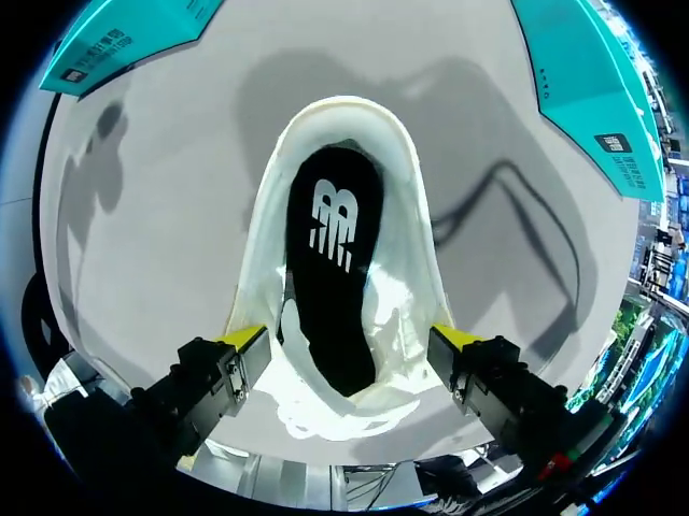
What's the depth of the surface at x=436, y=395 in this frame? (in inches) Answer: 9.3
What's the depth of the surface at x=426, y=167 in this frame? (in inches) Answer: 7.0
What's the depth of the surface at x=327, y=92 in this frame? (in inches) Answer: 6.3
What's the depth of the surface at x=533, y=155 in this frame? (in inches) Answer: 7.0
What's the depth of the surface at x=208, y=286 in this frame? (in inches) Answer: 7.4
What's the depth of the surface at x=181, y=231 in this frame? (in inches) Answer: 7.0
